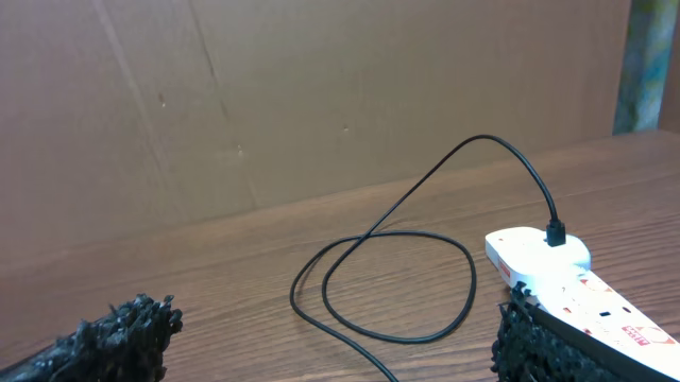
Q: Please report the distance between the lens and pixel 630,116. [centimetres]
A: The distance between the lens and pixel 630,116 is 60.5 centimetres.
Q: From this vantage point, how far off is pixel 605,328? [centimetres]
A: The camera's distance to pixel 605,328 comes out to 25.3 centimetres.
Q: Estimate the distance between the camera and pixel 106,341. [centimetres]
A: The range from the camera to pixel 106,341 is 7.0 centimetres.
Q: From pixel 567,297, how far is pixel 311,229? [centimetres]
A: The real-world distance between pixel 567,297 and pixel 311,229 is approximately 34.3 centimetres.
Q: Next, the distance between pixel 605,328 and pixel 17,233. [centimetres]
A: In the real scene, pixel 605,328 and pixel 17,233 are separated by 91.9 centimetres, point to point.
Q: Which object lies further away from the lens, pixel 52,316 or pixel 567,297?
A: For pixel 52,316 versus pixel 567,297, the deeper object is pixel 52,316.
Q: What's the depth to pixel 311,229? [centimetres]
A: Pixel 311,229 is at a depth of 53.6 centimetres.
